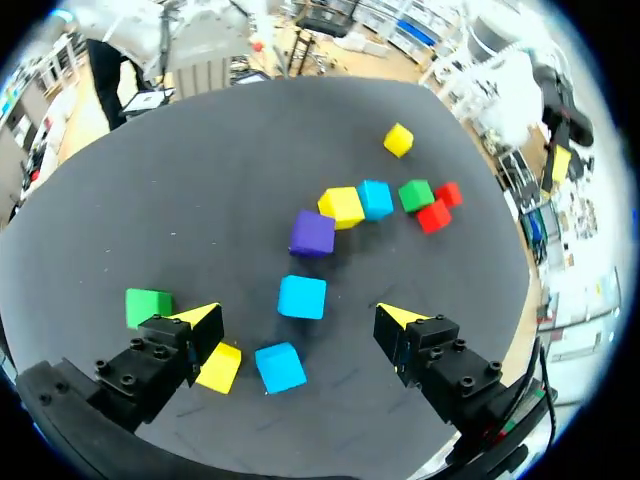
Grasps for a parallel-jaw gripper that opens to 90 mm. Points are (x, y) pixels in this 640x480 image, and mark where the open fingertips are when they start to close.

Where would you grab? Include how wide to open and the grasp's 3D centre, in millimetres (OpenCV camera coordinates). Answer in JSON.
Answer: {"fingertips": [[253, 374], [304, 361]], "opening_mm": 45, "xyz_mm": [-22, 111, 147]}

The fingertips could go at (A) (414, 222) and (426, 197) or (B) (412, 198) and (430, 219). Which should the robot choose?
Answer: A

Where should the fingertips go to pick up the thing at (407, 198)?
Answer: [[397, 185], [441, 231]]

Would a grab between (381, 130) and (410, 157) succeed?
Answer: Yes

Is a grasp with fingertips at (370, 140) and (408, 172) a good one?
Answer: No

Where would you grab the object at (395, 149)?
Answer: [[381, 132], [410, 155]]

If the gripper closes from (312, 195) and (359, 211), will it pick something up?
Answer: No

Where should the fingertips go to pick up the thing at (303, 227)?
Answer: [[306, 207], [340, 245]]

